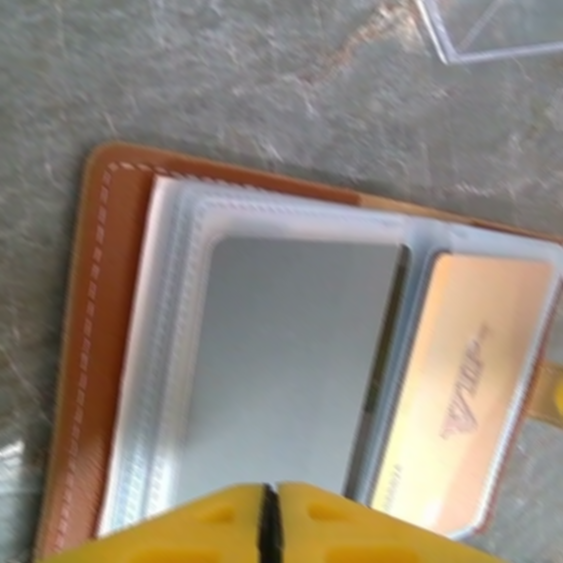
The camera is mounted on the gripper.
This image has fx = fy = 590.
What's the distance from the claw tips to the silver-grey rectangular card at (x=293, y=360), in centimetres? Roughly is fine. approx 3 centimetres
